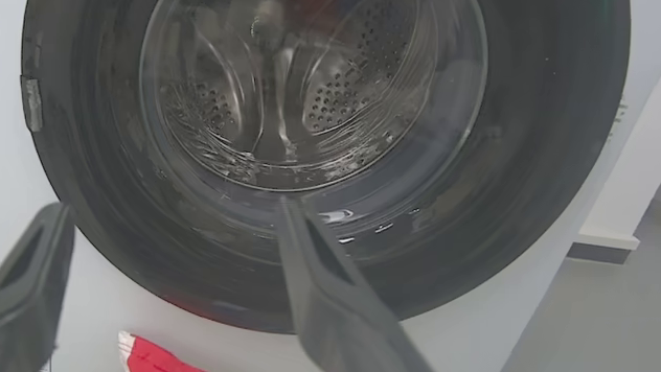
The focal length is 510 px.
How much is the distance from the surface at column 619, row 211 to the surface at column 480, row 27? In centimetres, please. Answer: The distance is about 105.4 cm.
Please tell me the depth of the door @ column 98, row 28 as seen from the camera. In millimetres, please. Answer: The depth is 391 mm.
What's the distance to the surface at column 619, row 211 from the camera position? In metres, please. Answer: It's roughly 1.356 m from the lens.
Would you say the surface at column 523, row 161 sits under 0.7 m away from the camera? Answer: Yes.
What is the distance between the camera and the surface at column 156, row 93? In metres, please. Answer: It's about 0.463 m away.
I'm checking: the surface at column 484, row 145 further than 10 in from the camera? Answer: Yes.
